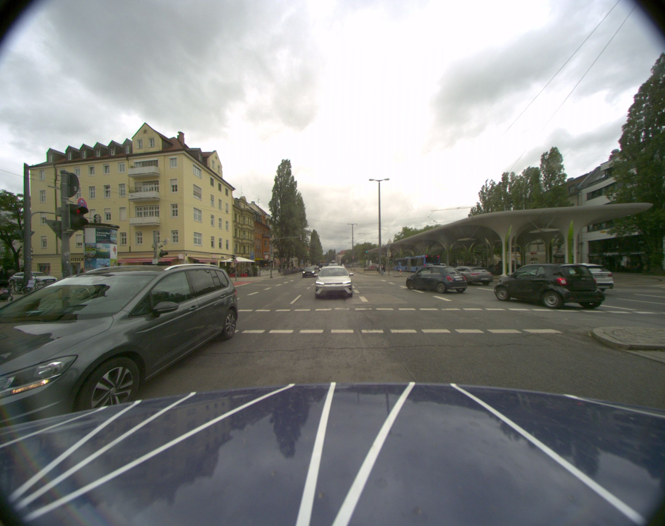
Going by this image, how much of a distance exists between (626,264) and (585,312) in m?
51.4

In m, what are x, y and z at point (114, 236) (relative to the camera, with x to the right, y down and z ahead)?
(-12.75, -1.66, 13.56)

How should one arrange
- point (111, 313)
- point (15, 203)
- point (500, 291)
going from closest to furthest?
point (111, 313)
point (500, 291)
point (15, 203)

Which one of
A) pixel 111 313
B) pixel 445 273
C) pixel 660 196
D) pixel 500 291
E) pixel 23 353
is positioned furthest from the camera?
pixel 660 196

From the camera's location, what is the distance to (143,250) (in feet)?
110

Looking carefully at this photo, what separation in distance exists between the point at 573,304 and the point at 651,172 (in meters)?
40.2

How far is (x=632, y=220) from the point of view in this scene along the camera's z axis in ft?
104

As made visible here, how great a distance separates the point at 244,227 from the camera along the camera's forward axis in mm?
52809

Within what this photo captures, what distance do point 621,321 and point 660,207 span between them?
4142 centimetres

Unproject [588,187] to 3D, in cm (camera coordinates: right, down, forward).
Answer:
(4950, -1505, 4532)

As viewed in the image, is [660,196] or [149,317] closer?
[149,317]

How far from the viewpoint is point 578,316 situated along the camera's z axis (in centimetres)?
741

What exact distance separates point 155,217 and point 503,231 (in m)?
44.0

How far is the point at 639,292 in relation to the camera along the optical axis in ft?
46.0

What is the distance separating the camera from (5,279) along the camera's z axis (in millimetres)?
11525

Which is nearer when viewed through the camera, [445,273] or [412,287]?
[445,273]

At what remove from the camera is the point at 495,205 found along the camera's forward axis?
7556 cm

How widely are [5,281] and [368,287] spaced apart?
19770mm

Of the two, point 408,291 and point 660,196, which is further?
point 660,196

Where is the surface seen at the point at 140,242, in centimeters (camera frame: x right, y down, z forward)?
(-2784, -340, 3369)

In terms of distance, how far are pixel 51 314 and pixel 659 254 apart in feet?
189

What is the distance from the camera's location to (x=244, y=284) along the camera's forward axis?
21812mm

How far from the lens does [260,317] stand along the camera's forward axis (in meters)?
7.89
